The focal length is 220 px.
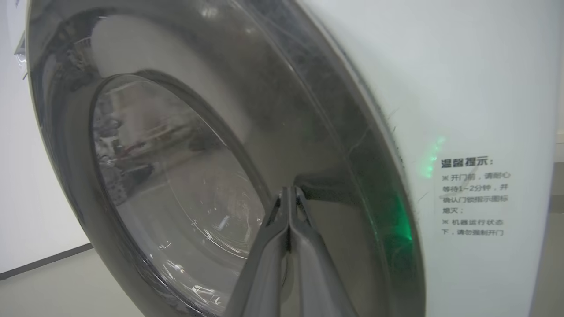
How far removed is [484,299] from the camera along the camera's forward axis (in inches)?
5.22

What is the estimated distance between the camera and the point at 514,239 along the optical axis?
0.374 ft

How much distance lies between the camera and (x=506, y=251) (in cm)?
11.7
